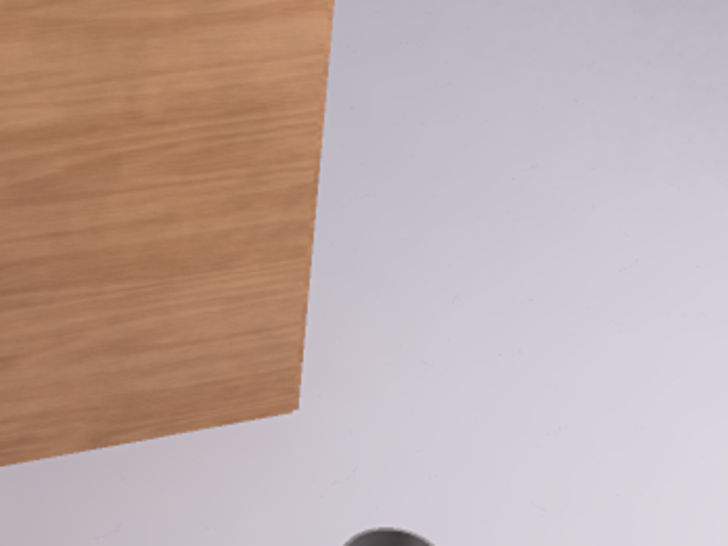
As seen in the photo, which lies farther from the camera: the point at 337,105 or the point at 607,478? The point at 337,105
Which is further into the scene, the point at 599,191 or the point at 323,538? The point at 599,191
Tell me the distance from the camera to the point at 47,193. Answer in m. About 1.24 m
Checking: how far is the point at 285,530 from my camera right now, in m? About 1.34 m
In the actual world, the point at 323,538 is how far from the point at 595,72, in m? About 0.96 m
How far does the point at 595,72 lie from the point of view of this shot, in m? About 2.10 m
